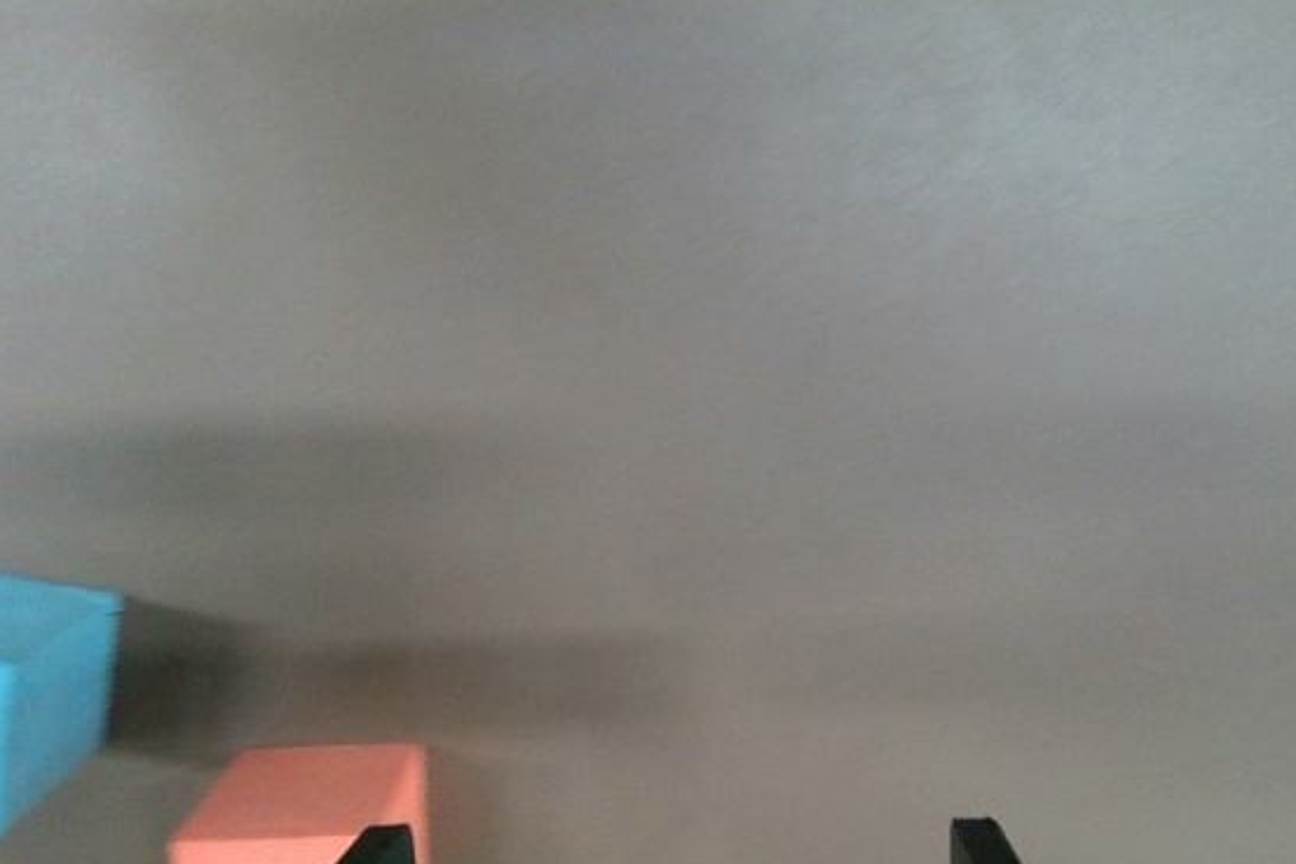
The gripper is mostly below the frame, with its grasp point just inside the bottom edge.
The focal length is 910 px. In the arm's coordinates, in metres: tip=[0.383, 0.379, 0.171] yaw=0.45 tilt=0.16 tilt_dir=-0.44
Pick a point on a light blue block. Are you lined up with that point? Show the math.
Light blue block: at (52, 628)
Spot straight below the gripper: (664, 555)
Offset right in the image ≈ -0.190 m
Offset up in the image ≈ -0.005 m
Image right, in the arm's axes = (cos(yaw), sin(yaw)) = (cos(0.45), sin(0.45)) = (0.900, 0.435)
Image up, in the arm's axes = (-sin(yaw), cos(yaw)) = (-0.435, 0.900)
Move = offset right × image right + offset up × image up = -0.190 × (0.900, 0.435) + (-0.005) × (-0.435, 0.900) = (-0.169, -0.087) m
Goal = tip + move = (0.383, 0.379) + (-0.169, -0.087) = (0.214, 0.292) m
Distance to move = √((-0.169)² + (-0.087)²) = 0.190 m
Lined up (within 0.02 m)? 0.190 ≥ 0.02, so no
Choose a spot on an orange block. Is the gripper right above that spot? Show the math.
Orange block: at (287, 808)
Spot straight below the gripper: (664, 555)
Offset right in the image ≈ -0.123 m
Offset up in the image ≈ -0.064 m
Image right, in the arm's axes = (cos(yaw), sin(yaw)) = (cos(0.45), sin(0.45)) = (0.900, 0.435)
Image up, in the arm's axes = (-sin(yaw), cos(yaw)) = (-0.435, 0.900)
Move = offset right × image right + offset up × image up = -0.123 × (0.900, 0.435) + (-0.064) × (-0.435, 0.900) = (-0.083, -0.111) m
Goal = tip + move = (0.383, 0.379) + (-0.083, -0.111) = (0.300, 0.268) m
Distance to move = √((-0.083)² + (-0.111)²) = 0.139 m
Lined up (within 0.02 m)? 0.139 ≥ 0.02, so no
